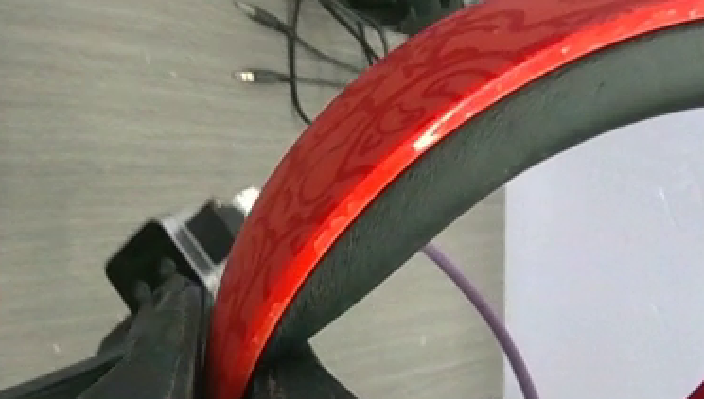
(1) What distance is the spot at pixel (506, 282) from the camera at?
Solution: About 849 mm
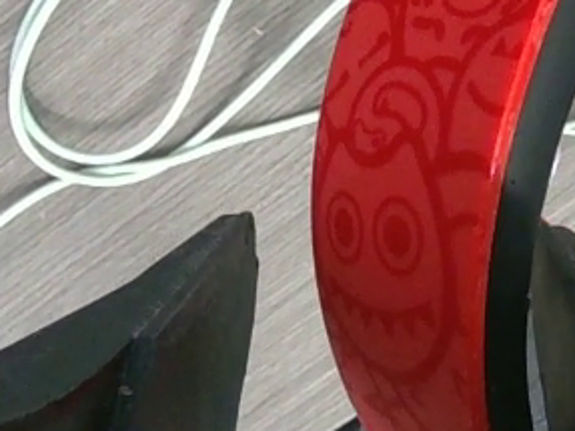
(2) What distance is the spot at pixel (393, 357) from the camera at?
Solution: About 119 mm
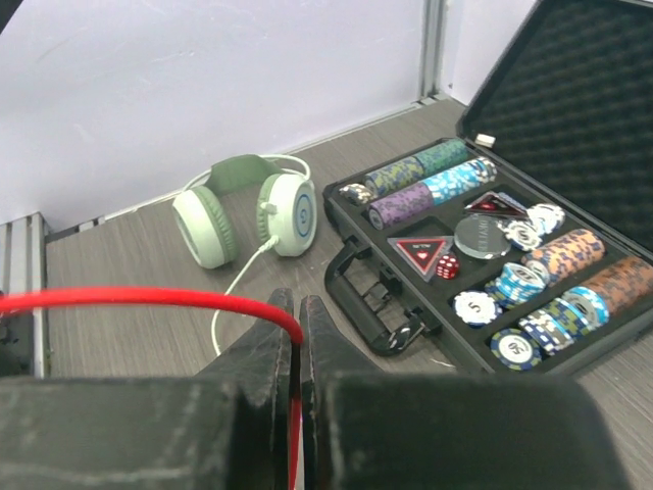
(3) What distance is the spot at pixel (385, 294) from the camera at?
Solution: About 472 mm
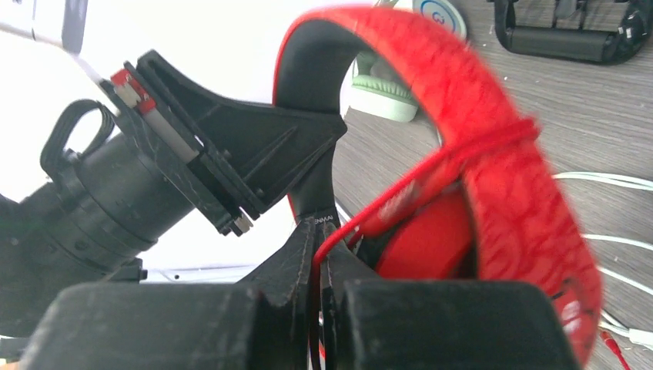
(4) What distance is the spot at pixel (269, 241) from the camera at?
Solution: About 813 mm
